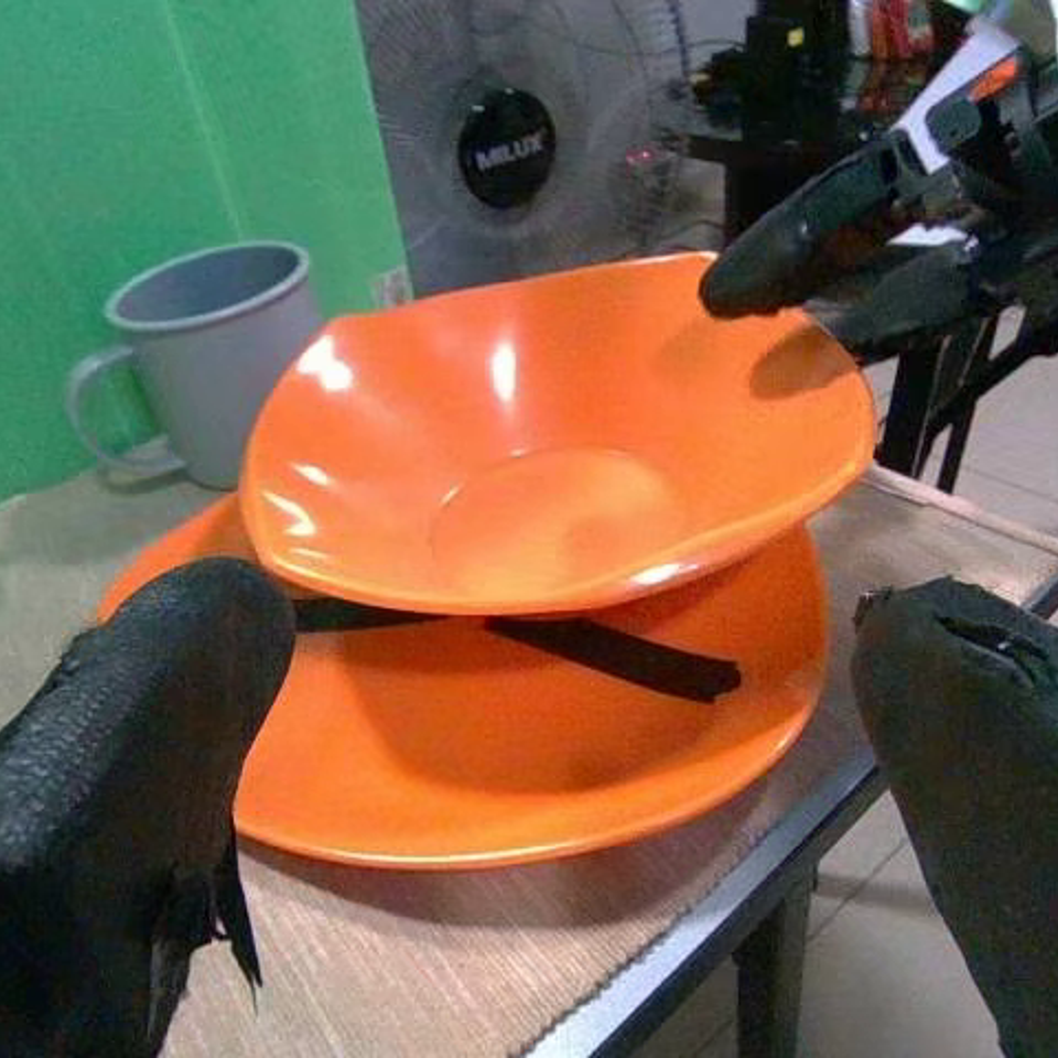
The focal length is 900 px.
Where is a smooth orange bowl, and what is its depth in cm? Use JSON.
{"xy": [556, 441], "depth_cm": 33.7}
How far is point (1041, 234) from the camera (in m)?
0.221
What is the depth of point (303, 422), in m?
0.303
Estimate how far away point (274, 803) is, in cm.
23.2
